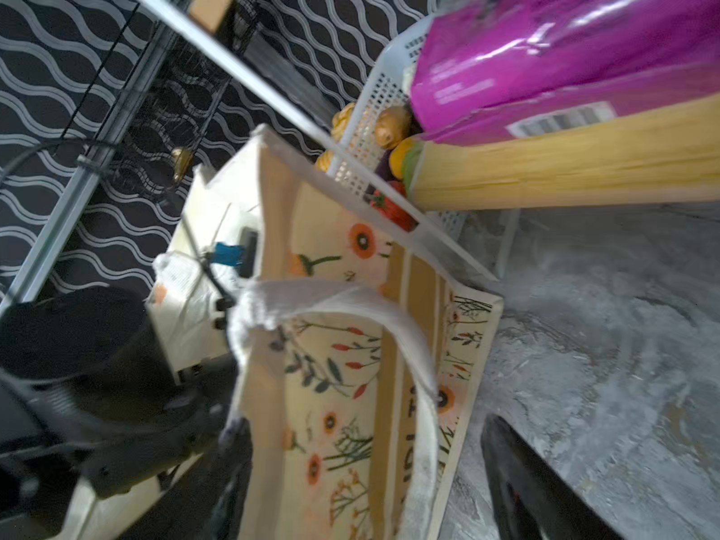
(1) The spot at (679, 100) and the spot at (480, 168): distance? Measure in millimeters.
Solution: 97 millimeters
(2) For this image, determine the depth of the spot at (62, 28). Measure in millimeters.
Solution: 475 millimeters
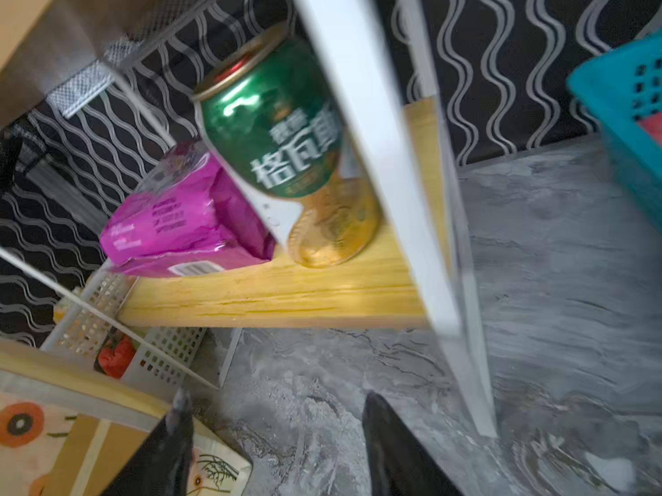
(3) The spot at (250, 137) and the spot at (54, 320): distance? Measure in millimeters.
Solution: 722 millimeters
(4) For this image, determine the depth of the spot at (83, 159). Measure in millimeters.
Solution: 578 millimeters
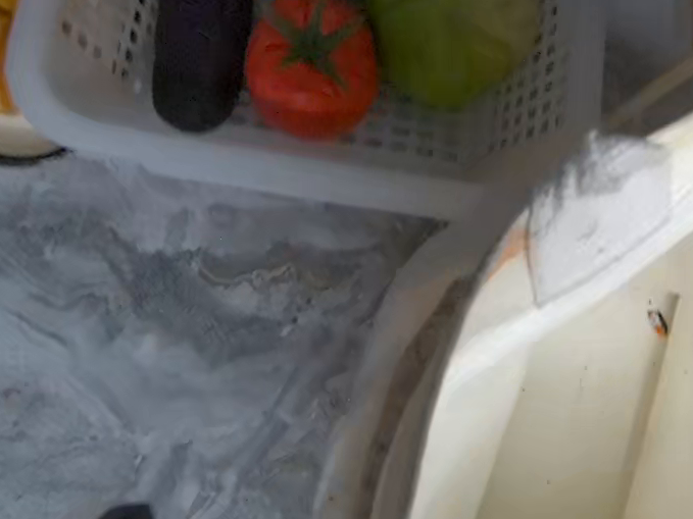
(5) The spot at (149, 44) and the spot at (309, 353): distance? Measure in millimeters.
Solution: 183 millimeters
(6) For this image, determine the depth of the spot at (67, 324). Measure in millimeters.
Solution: 393 millimeters
